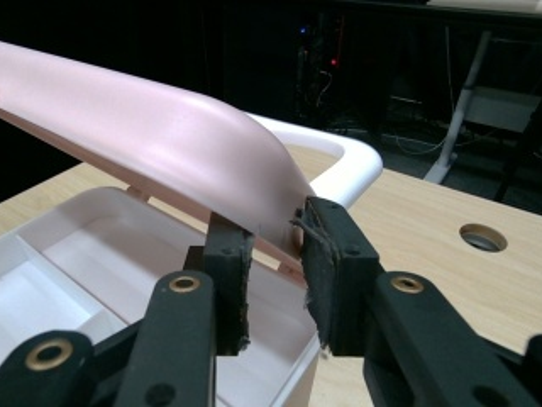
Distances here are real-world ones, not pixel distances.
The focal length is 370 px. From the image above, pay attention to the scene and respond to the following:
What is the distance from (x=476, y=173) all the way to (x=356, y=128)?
24.56 inches

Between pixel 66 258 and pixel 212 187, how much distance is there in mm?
230

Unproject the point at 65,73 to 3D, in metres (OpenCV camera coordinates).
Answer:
(-0.066, -0.042, 0.112)

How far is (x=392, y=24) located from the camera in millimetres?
1543

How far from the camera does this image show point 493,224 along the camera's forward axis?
46.8 centimetres

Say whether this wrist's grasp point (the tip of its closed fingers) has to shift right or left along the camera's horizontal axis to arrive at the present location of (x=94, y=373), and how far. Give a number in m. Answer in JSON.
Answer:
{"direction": "left", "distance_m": 0.030}

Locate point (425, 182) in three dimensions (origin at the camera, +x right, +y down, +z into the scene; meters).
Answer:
(0.219, -0.030, 0.540)

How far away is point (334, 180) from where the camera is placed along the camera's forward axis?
0.20 m

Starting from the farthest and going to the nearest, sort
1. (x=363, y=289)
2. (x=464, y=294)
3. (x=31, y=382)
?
(x=464, y=294) → (x=363, y=289) → (x=31, y=382)

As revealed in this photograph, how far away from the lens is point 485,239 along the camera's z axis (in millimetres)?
471

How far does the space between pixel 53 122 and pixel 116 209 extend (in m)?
0.20

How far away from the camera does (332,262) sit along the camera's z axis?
0.08 m

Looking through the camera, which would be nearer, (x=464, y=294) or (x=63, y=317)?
(x=63, y=317)

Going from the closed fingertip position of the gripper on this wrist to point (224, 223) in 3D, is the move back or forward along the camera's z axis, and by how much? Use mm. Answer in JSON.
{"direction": "back", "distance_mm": 20}

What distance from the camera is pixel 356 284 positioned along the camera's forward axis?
7.8 centimetres

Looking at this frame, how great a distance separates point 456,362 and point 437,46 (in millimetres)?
2012

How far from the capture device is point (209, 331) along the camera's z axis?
0.06 m

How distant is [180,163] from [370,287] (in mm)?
51

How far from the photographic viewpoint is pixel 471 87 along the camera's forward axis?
147.9 cm

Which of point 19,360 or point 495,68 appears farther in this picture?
point 495,68

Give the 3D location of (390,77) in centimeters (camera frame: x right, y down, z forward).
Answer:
(52.3, -55.7, 166.2)

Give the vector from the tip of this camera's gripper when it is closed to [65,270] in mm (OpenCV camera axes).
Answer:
(-150, 43, 144)

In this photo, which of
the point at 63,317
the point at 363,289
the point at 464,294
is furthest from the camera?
the point at 464,294

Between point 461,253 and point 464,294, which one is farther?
point 461,253

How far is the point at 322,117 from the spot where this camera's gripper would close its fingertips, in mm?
2035

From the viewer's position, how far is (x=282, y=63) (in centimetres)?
163.8

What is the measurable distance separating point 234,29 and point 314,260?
1.64 metres
